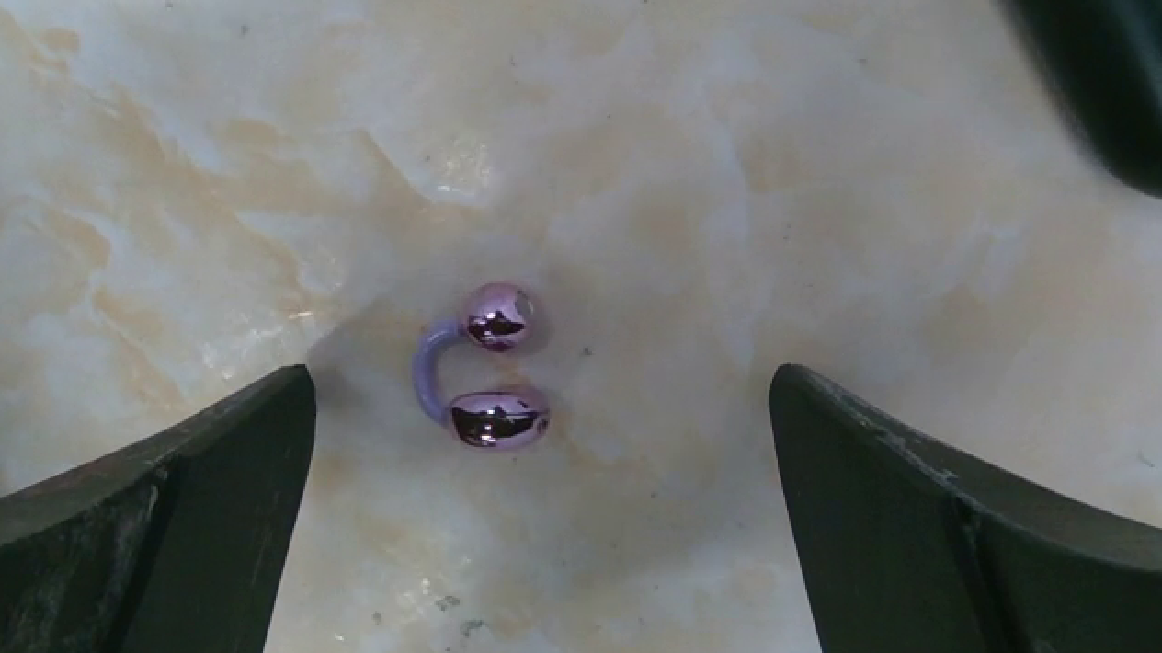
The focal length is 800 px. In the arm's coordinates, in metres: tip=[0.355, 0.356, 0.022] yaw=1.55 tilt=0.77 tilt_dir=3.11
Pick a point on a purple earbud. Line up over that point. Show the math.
Purple earbud: at (501, 420)
Spot straight below the gripper: (541, 379)
Offset right in the picture ≈ -0.007 m
Offset up in the picture ≈ -0.005 m
Picture right, in the arm's axes = (cos(yaw), sin(yaw)) = (cos(1.55), sin(1.55)) = (0.021, 1.000)
Picture up, in the arm's axes = (-sin(yaw), cos(yaw)) = (-1.000, 0.021)
Move = offset right × picture right + offset up × picture up = -0.007 × (0.021, 1.000) + (-0.005) × (-1.000, 0.021) = (0.005, -0.007) m
Goal = tip + move = (0.355, 0.356) + (0.005, -0.007) = (0.360, 0.349) m
Length of the move = √(0.005² + (-0.007)²) = 0.009 m
Lined up before the move (within 0.02 m)? 0.009 < 0.02, so yes
